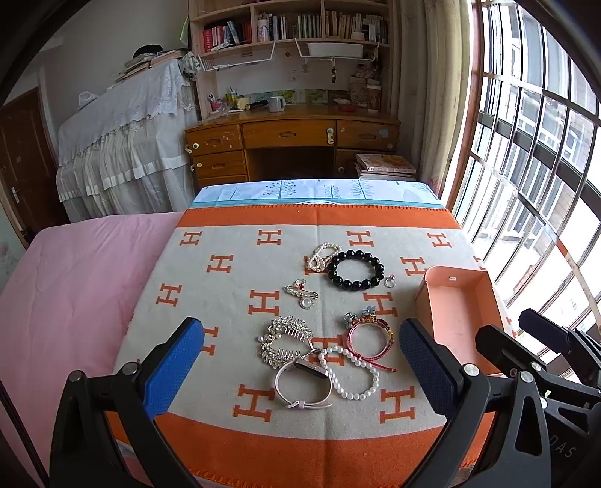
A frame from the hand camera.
[INFO] the crystal hair comb seen at (x=284, y=340) z-depth: 11.6 in
[INFO] the brooch seen at (x=302, y=295) depth estimate: 13.5 in
[INFO] camera-to-orange H-patterned blanket seen at (x=233, y=270) distance: 15.3 in
[INFO] the point at (x=197, y=433) distance from lens: 7.8 in
[INFO] depth reading for the point at (x=335, y=265): 14.8 in
[INFO] deeper object, the point at (x=213, y=149) vs the point at (x=335, y=271): The point at (x=213, y=149)
[INFO] distance camera to the point at (x=255, y=276): 14.9 in
